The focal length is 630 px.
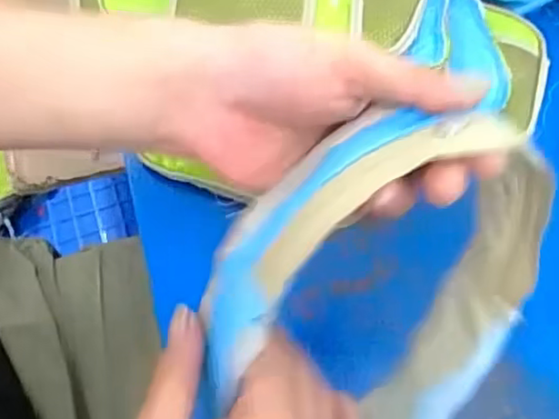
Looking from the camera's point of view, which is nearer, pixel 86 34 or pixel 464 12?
pixel 86 34

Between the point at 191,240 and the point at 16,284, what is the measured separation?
144mm

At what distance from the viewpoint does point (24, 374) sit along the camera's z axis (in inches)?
17.84

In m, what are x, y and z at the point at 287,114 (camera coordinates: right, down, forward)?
(0.004, -0.041, 0.268)

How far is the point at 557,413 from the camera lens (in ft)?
1.373

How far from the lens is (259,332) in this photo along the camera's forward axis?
263 mm

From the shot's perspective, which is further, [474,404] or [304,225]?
[474,404]

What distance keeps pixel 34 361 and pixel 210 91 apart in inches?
11.36

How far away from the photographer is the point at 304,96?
0.261 metres

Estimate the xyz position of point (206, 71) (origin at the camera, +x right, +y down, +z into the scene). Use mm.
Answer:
(-31, -59, 270)

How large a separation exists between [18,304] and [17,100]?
233mm

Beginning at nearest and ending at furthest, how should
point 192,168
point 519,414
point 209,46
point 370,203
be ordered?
point 370,203 < point 209,46 < point 519,414 < point 192,168

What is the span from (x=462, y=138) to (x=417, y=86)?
0.095 feet

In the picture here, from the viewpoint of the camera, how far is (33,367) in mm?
458

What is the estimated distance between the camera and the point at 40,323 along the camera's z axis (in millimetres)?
473

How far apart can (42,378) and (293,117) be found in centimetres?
30.2

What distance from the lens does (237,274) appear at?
0.282 metres

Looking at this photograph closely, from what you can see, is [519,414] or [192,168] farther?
[192,168]

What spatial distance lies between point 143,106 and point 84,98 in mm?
30

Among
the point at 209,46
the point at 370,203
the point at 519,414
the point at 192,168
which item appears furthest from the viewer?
the point at 192,168

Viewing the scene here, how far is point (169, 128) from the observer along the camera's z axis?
0.283 metres

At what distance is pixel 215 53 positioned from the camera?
10.57 inches

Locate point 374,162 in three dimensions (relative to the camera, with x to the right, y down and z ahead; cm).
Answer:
(3.9, -2.0, 25.8)
